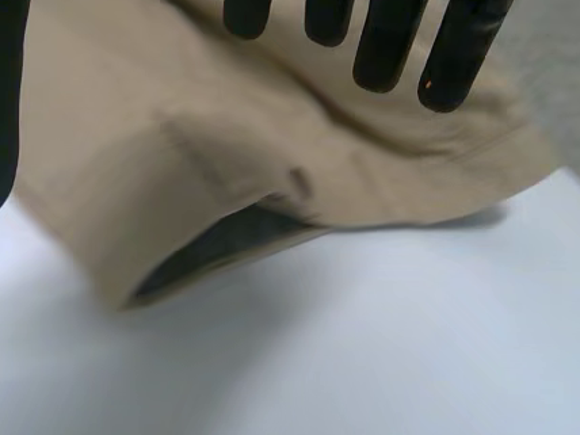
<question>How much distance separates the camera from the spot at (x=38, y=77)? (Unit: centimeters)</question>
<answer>26.3</answer>
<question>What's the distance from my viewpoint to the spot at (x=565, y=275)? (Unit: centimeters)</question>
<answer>42.7</answer>
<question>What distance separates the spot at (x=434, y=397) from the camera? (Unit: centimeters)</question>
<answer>26.5</answer>
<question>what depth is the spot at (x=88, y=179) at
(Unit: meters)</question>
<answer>0.234</answer>
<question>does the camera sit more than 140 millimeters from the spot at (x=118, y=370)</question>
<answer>yes</answer>
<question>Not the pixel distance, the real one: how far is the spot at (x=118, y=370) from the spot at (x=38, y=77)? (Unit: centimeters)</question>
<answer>16.2</answer>
